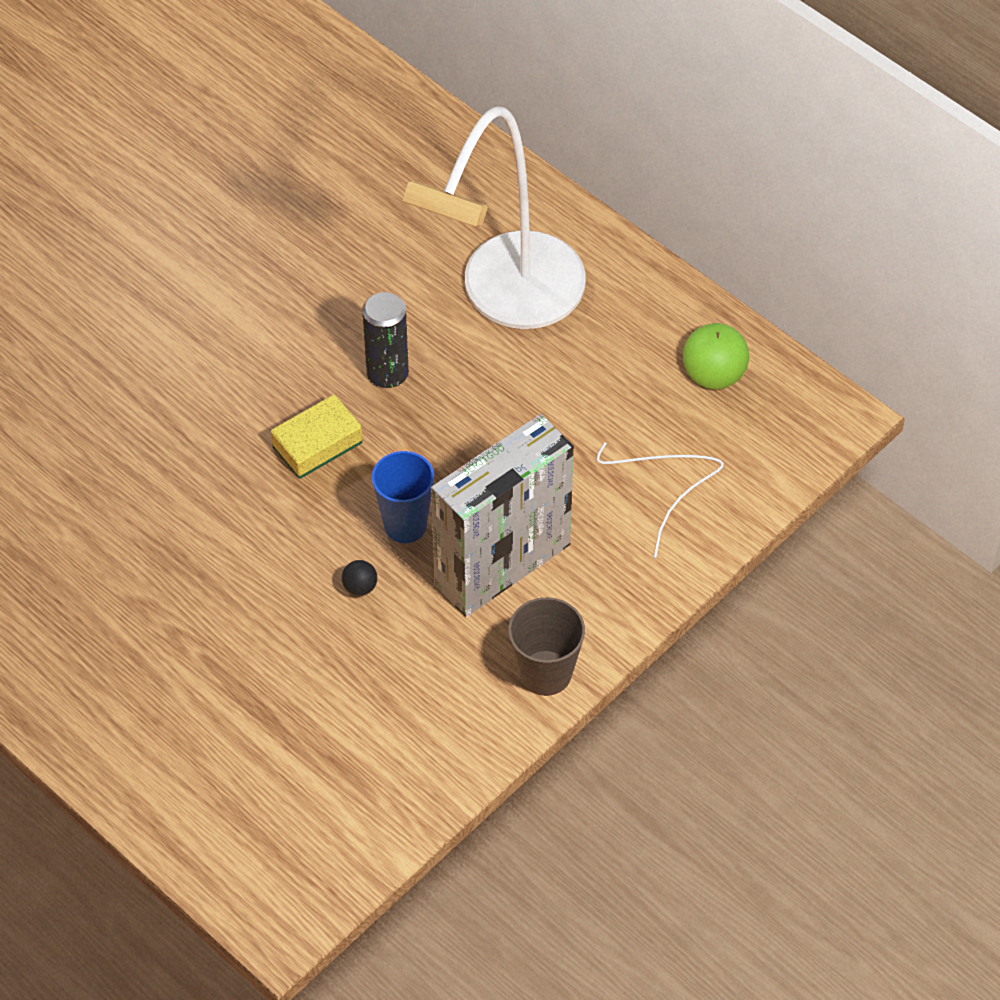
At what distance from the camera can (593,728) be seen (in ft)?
13.379

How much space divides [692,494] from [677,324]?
0.261m

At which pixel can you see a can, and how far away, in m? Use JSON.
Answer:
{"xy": [385, 339], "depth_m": 3.460}

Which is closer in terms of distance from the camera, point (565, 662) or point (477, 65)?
point (565, 662)

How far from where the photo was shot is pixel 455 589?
3332 mm

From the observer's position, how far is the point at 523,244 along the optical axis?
3567 millimetres

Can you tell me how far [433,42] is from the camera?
4433 mm

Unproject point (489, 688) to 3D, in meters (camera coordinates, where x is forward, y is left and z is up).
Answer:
(3.303, 0.012, -0.219)

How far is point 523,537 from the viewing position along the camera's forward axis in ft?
10.879

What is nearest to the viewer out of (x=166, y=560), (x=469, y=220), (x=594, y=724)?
(x=469, y=220)

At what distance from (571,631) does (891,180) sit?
89.2 centimetres

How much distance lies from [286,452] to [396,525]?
180mm

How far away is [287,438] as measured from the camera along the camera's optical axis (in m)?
3.460

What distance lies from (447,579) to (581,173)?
47.13 inches

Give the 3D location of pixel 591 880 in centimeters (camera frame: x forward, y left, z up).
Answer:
(394.1, -12.7, -52.7)

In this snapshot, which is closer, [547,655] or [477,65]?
[547,655]

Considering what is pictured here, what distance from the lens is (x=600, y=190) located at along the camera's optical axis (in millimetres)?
4349

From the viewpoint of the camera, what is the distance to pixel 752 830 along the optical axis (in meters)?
3.985
